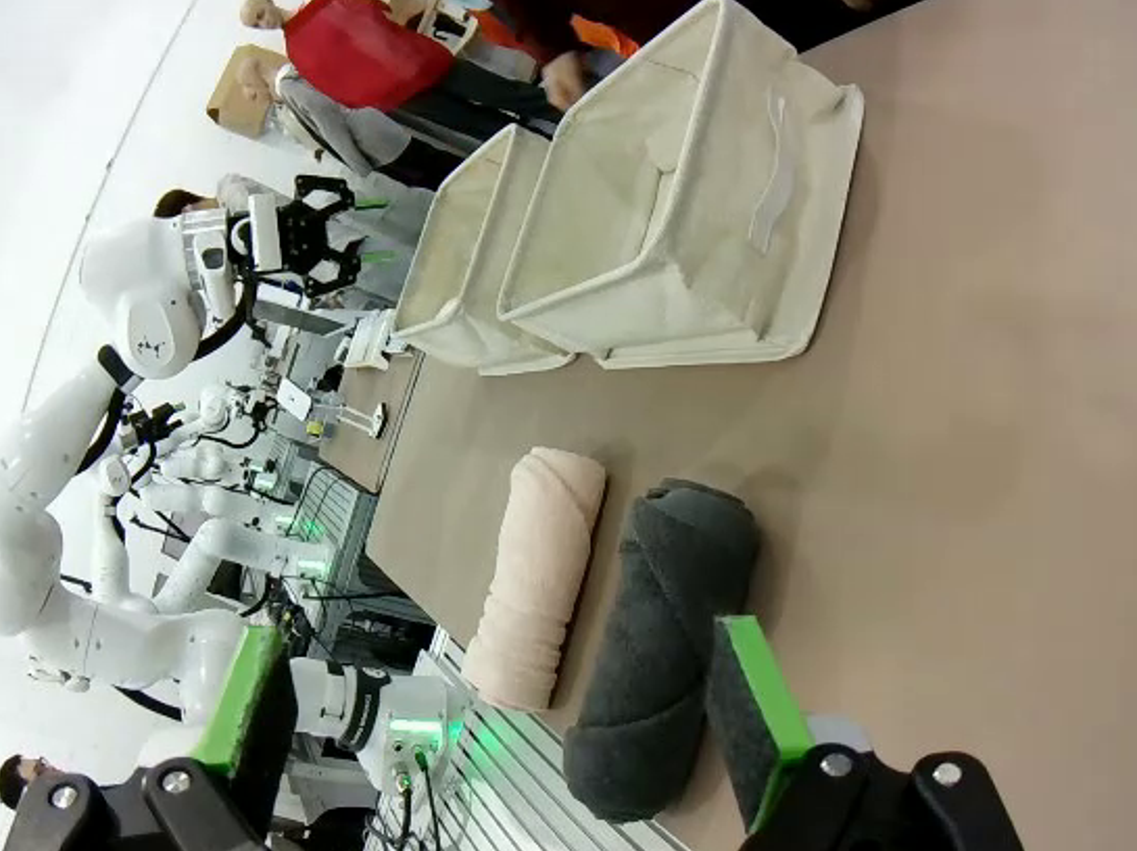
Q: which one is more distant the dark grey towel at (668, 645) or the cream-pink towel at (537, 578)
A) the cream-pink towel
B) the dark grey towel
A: A
